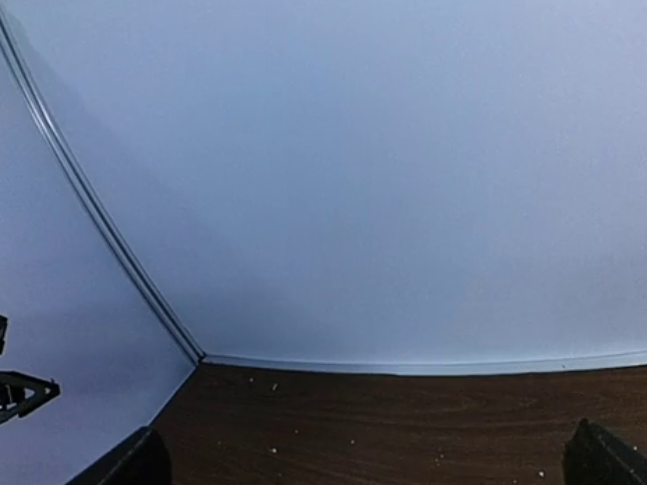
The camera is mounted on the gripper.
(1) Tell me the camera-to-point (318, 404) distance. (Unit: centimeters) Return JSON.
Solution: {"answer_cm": 75.8}
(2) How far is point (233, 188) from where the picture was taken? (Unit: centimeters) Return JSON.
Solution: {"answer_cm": 70.3}
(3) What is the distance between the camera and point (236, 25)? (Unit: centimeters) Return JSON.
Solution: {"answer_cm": 53.5}
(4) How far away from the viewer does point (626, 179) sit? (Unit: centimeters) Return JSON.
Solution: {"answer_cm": 41.8}
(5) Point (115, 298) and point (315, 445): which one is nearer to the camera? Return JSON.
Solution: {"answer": "point (315, 445)"}
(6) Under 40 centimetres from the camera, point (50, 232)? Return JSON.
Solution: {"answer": false}
